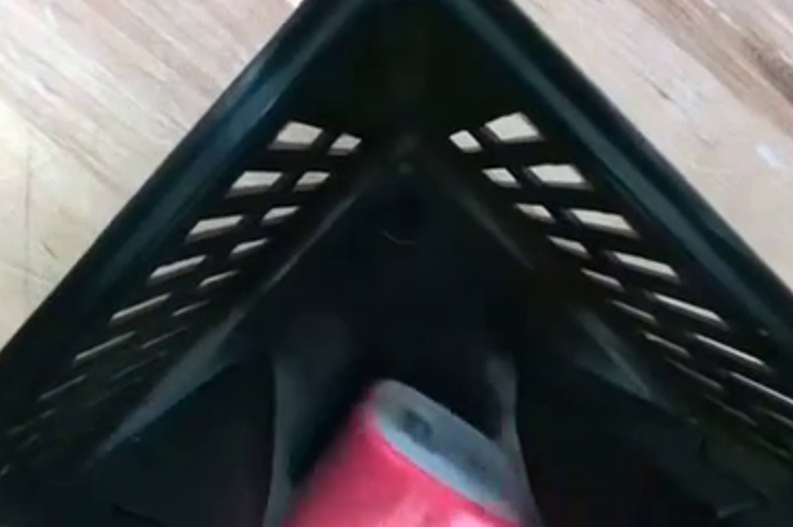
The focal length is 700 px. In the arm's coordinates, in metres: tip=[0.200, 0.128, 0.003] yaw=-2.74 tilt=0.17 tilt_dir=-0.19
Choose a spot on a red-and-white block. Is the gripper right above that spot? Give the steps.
Red-and-white block: at (402, 515)
Spot straight below the gripper: (411, 386)
Gap right in the picture ≈ 0.000 m
Gap up in the picture ≈ -0.012 m
Picture right, in the arm's axes = (cos(yaw), sin(yaw)) = (cos(-2.74), sin(-2.74)) = (-0.920, -0.391)
Picture up, in the arm's axes = (-sin(yaw), cos(yaw)) = (0.391, -0.920)
Move = gap right × picture right + gap up × picture up = 0.000 × (-0.920, -0.391) + (-0.012) × (0.391, -0.920) = (-0.005, 0.011) m
New position = tip + move = (0.200, 0.128) + (-0.005, 0.011) = (0.195, 0.139) m
Length of the move = √((-0.005)² + 0.011²) = 0.012 m
Lined up (within 0.02 m)? 0.012 < 0.02, so yes
